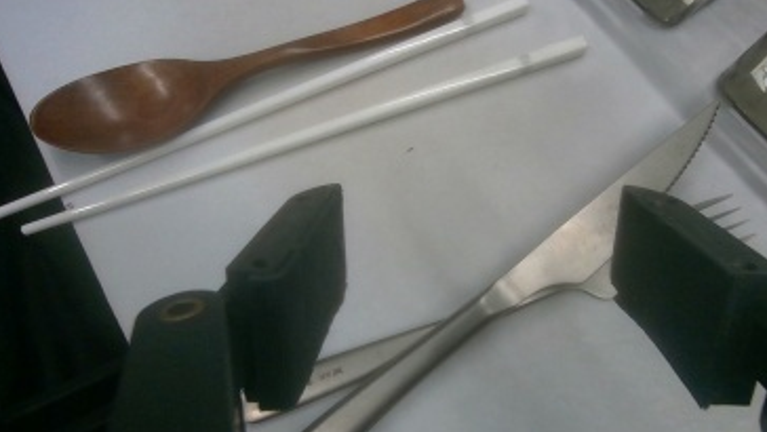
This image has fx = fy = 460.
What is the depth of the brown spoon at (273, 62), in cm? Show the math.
Real size ~ 18.3 cm
Edges: (36, 136), (463, 4)
Size in the image = sqrt((463 - 36)**2 + (136 - 4)**2) = 447 px
Depth = focal length * real size / size in the image = 460 * 18.3 / 447 = 18.8 cm
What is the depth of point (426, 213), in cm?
18.7
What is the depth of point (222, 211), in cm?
18.4
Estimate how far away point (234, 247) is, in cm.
18.0
